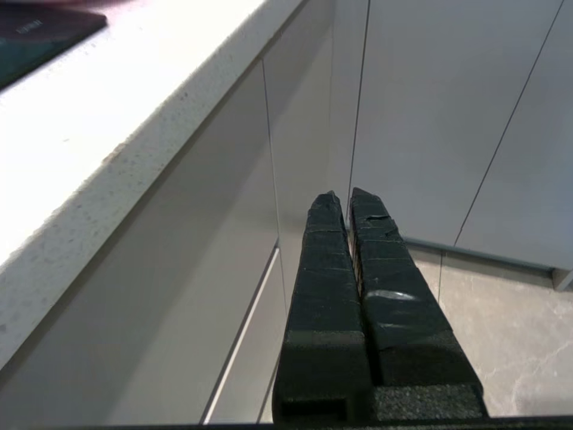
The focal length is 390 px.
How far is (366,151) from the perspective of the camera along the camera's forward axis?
89.0 cm

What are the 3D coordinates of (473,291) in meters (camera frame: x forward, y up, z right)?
(1.011, -0.208, 0.506)

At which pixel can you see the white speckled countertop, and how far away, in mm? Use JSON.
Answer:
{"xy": [79, 137], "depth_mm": 214}

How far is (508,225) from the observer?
2.999ft

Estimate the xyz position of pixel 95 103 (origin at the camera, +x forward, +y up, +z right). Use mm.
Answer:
(236, 66, -112)

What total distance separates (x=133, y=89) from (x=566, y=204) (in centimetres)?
92.8

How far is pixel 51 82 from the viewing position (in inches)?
9.71

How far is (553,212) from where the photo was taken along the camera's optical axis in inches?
33.52

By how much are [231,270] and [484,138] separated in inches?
24.15

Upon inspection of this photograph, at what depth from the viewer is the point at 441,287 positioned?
102.6 centimetres

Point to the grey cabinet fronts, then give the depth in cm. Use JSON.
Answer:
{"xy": [443, 119], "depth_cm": 77.9}

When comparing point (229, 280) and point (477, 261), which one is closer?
point (229, 280)

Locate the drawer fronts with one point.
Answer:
(180,287)

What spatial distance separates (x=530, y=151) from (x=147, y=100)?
79.1cm

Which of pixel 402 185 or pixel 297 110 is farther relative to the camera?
pixel 402 185

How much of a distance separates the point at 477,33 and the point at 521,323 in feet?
2.36

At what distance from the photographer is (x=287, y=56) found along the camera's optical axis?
0.51 metres

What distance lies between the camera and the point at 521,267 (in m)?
1.04

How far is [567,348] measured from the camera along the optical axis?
0.91 meters
